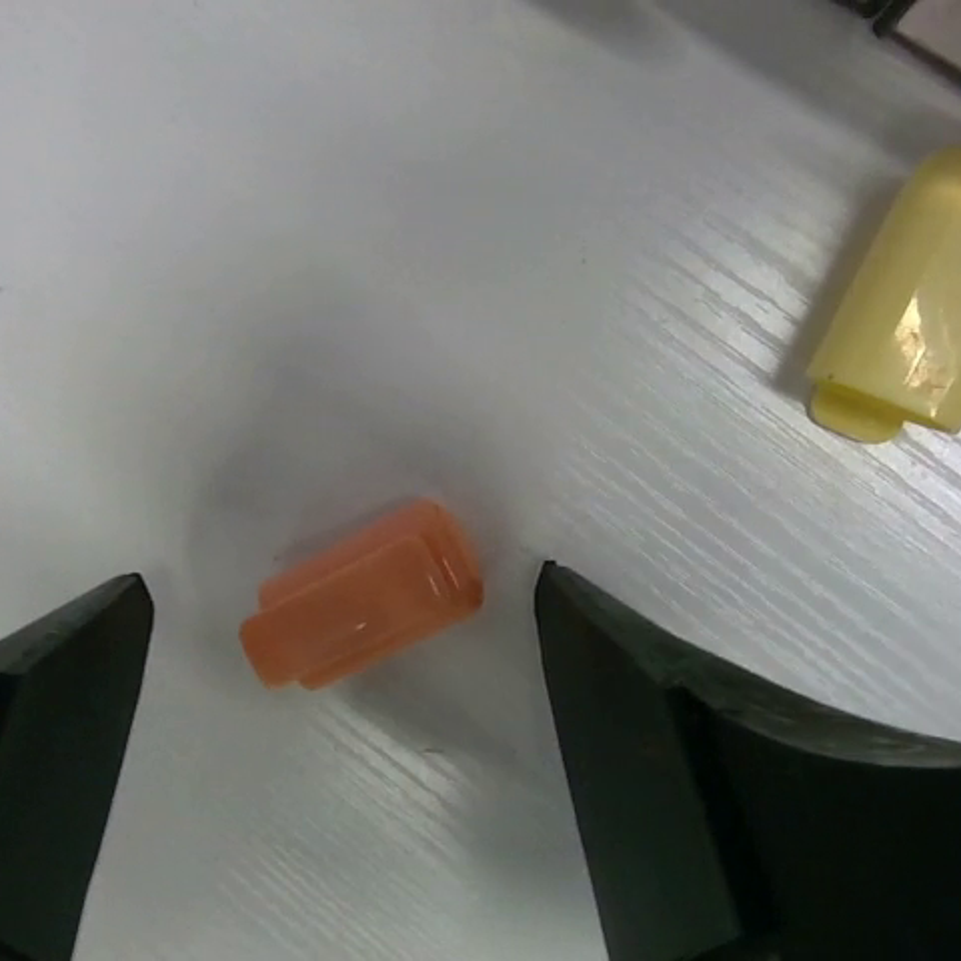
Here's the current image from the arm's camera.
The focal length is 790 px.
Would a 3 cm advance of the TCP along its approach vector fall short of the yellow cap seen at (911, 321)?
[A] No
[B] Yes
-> A
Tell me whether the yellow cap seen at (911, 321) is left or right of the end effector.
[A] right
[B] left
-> A
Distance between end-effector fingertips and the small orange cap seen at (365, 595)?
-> 0.5 cm
